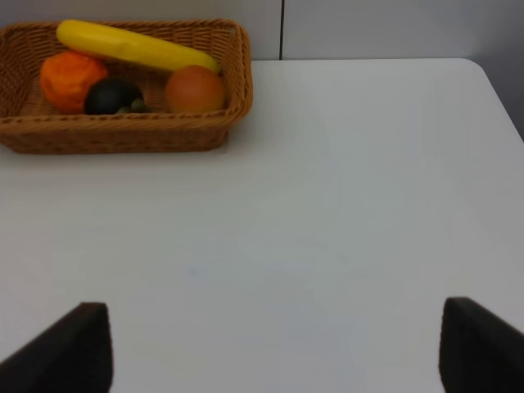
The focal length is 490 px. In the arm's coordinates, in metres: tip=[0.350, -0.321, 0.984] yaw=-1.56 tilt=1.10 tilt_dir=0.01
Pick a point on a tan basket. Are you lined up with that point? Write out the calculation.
Tan basket: pixel (33, 127)
Going straight down, the gripper lands: below the picture
Offset right in the picture ~ -0.217 m
Offset up in the picture ~ 0.301 m
Picture right, in the arm's axes = (cos(yaw), sin(yaw)) = (cos(-1.56), sin(-1.56)) = (0.011, -1.000)
Picture up, in the arm's axes = (-sin(yaw), cos(yaw)) = (1.000, 0.011)
Move = offset right * picture right + offset up * picture up = -0.217 * (0.011, -1.000) + 0.301 * (1.000, 0.011) = (0.299, 0.220) m
Goal = tip + move = (0.350, -0.321) + (0.299, 0.220) = (0.649, -0.101) m
Distance to move = sqrt(0.299**2 + 0.220**2) = 0.371 m
Lined up (within 0.02 m)? 0.371 >= 0.02, so no
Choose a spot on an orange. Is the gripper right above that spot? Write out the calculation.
Orange: pixel (195, 89)
Going straight down, the gripper lands: below the picture
Offset right in the picture ~ -0.072 m
Offset up in the picture ~ 0.366 m
Picture right, in the arm's axes = (cos(yaw), sin(yaw)) = (cos(-1.56), sin(-1.56)) = (0.011, -1.000)
Picture up, in the arm's axes = (-sin(yaw), cos(yaw)) = (1.000, 0.011)
Move = offset right * picture right + offset up * picture up = -0.072 * (0.011, -1.000) + 0.366 * (1.000, 0.011) = (0.365, 0.076) m
Goal = tip + move = (0.350, -0.321) + (0.365, 0.076) = (0.715, -0.245) m
Distance to move = sqrt(0.365**2 + 0.076**2) = 0.373 m
Lined up (within 0.02 m)? 0.373 >= 0.02, so no
